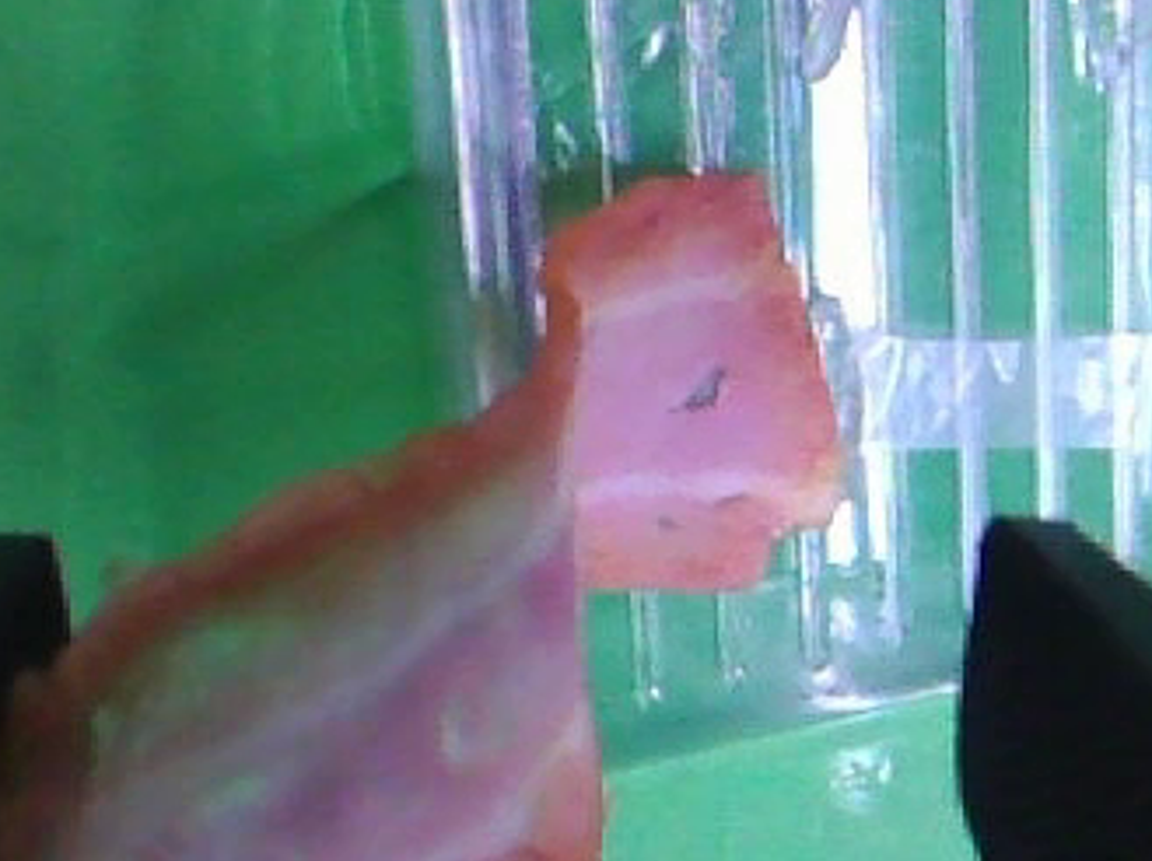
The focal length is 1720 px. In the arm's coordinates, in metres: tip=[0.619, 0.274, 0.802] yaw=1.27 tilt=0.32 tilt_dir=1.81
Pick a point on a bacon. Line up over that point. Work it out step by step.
Bacon: at (295, 796)
Where the gripper would land: (506, 644)
Error right in the picture: about -0.017 m
Error up in the picture: about -0.002 m
Picture right, in the arm's axes = (cos(yaw), sin(yaw)) = (cos(1.27), sin(1.27)) = (0.296, 0.955)
Picture up, in the arm's axes = (-sin(yaw), cos(yaw)) = (-0.955, 0.296)
Move = error right * picture right + error up * picture up = -0.017 * (0.296, 0.955) + (-0.002) * (-0.955, 0.296) = (-0.003, -0.017) m
Target = tip + move = (0.619, 0.274) + (-0.003, -0.017) = (0.616, 0.257) m
Distance to move = sqrt((-0.003)^2 + (-0.017)^2) = 0.017 m
Lined up before the move (within 0.02 m)? 0.017 < 0.02, so yes
